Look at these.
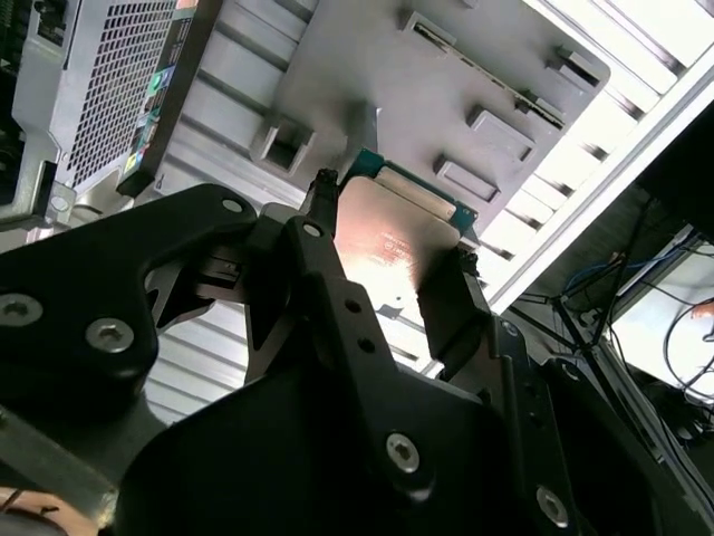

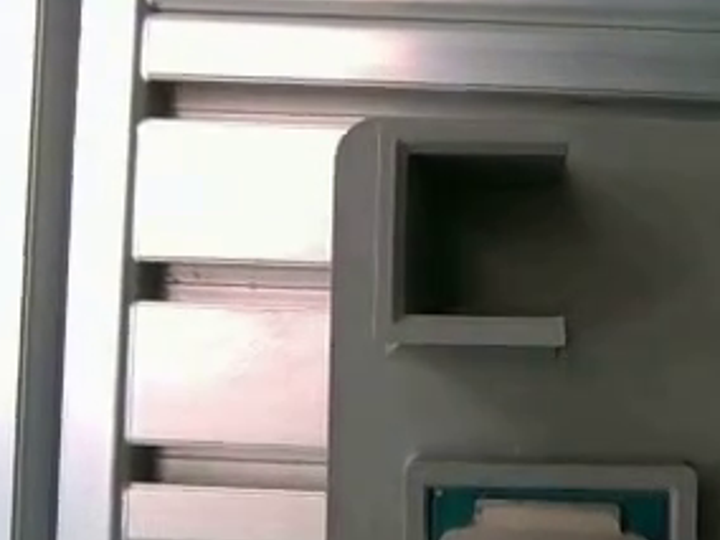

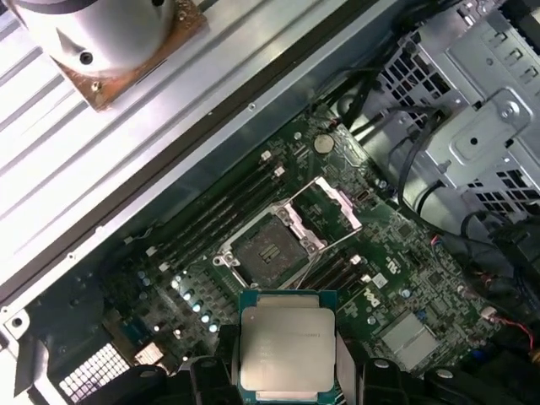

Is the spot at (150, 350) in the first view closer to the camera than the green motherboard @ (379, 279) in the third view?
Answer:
Yes.
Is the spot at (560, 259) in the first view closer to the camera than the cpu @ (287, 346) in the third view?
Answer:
No.
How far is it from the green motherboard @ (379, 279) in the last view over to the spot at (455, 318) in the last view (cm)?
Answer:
9.0
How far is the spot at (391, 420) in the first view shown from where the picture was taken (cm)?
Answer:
6.6
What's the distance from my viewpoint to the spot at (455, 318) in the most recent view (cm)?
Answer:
34.6
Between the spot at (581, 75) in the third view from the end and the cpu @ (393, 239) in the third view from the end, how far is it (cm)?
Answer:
26.8
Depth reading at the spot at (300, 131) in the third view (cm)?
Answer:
34.8
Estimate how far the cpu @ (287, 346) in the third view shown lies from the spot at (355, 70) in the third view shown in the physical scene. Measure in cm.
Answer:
28.3
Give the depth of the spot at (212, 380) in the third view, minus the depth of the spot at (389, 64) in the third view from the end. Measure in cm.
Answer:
-23.7
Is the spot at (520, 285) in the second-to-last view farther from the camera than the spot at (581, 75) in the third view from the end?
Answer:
No.
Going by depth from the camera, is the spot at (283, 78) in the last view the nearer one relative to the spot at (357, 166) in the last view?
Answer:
Yes.
